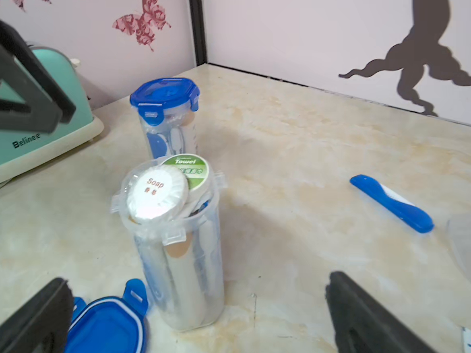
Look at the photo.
[INFO] the closed jar at (165, 114) side-to-side offset: 4.4 cm to the left
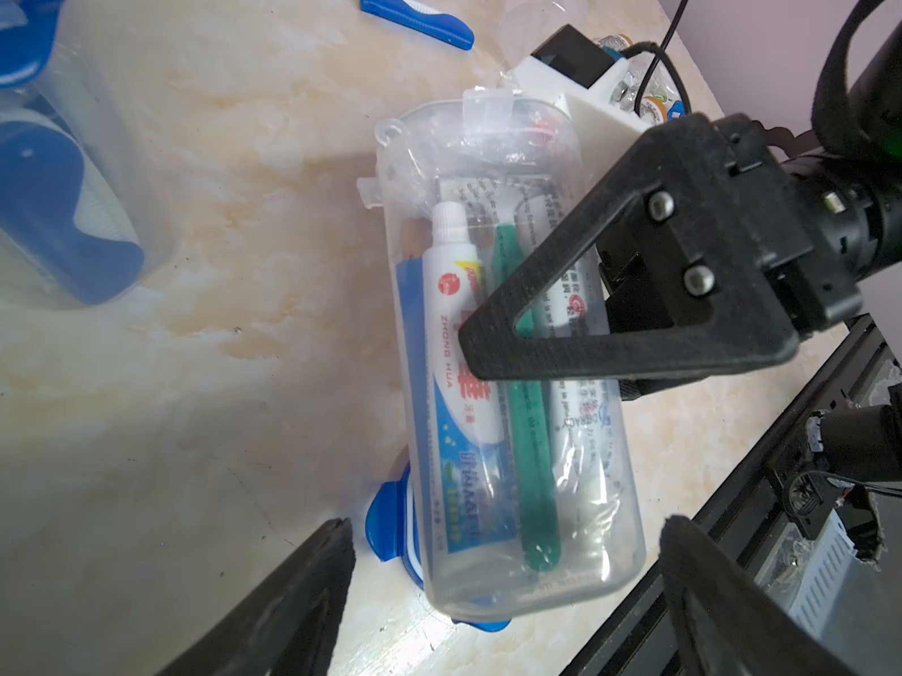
[INFO] the green handle at (534, 470) side-to-side offset: 0.8 cm to the right
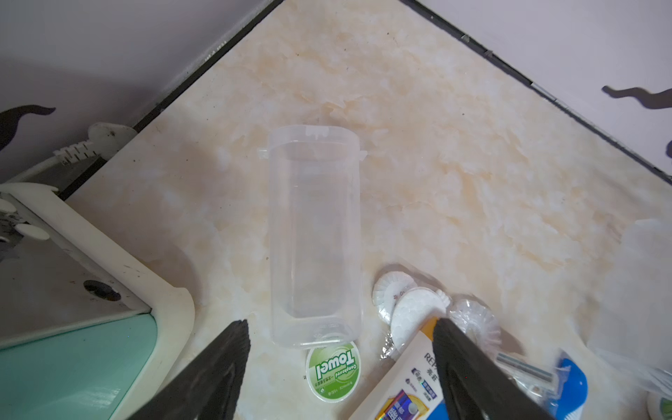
[INFO] the green towel disc at (333, 369) side-to-side offset: 0.5 cm to the left
